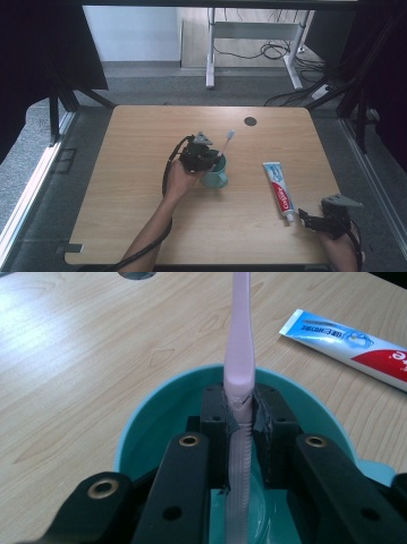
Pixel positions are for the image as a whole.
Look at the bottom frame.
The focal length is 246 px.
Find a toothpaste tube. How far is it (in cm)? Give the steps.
Position in the image: (380, 348)
Endpoints: (369, 374), (384, 340)
Apparent size = sqrt((384 - 369)**2 + (374 - 340)**2) = 37 px
Real size ~ 3.7 cm
Distance = focal length * real size / apparent size = 246 * 3.7 / 37 = 24.6 cm
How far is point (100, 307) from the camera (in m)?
0.266
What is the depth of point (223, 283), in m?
0.313
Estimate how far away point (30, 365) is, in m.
0.217
